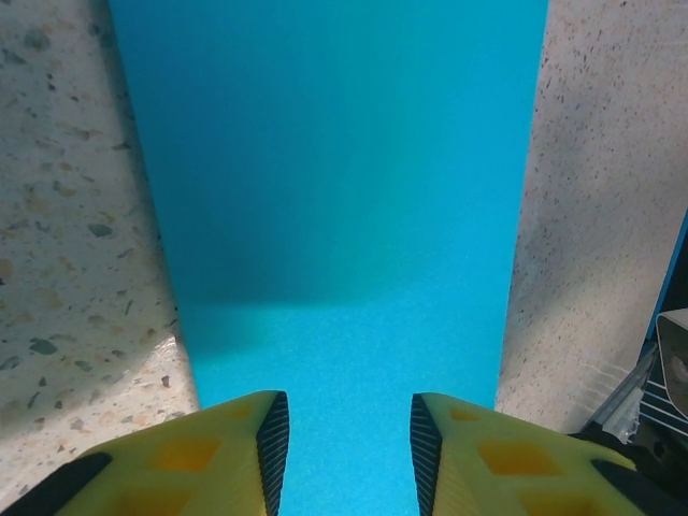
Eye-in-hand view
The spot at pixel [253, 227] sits 10.7 cm from the camera.
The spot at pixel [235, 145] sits 9.9 cm from the camera.
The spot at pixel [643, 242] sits 37.4 cm from the camera.
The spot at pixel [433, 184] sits 14.5 cm from the camera.
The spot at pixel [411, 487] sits 19.3 cm from the camera.
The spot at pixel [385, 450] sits 17.2 cm from the camera.
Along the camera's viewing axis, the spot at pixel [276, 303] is 11.8 cm out.
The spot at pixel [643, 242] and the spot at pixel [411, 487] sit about 32.3 cm from each other.
